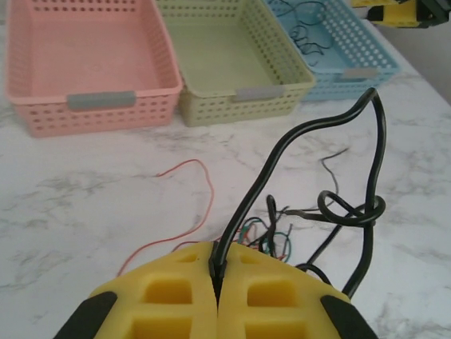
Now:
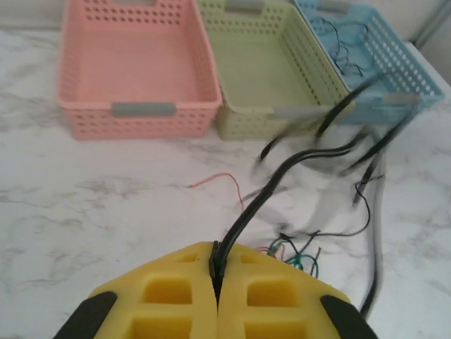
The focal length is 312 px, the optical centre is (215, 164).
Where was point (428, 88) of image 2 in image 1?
[385, 61]
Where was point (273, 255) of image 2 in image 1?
[246, 236]
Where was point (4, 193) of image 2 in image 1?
out of view
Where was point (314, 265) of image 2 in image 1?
[287, 241]
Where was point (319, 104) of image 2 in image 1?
[282, 83]
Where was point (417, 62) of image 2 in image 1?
[374, 37]
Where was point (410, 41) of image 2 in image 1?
[366, 17]
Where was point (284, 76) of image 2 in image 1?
[246, 58]
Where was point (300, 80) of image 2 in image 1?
[262, 61]
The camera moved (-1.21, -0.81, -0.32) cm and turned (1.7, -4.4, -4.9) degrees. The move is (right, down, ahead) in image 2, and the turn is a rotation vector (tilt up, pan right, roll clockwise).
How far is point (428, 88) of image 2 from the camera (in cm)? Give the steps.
Same point in image 1: (385, 61)
Lens distortion: small
With the camera's turn undone = (385, 61) rotated by (-1.7, 4.4, 4.9) degrees = (424, 83)
Shift in y = 83 - 88 = -5 px, too small to triangulate
Depth by eye ≈ 57.5 cm
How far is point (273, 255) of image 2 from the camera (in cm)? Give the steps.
Same point in image 1: (246, 236)
Lens distortion: small
With the camera's turn undone = (246, 236) rotated by (-1.7, 4.4, 4.9) degrees = (264, 250)
Shift in x = 264 - 273 = -9 px, too small to triangulate
Depth by eye ≈ 39.9 cm
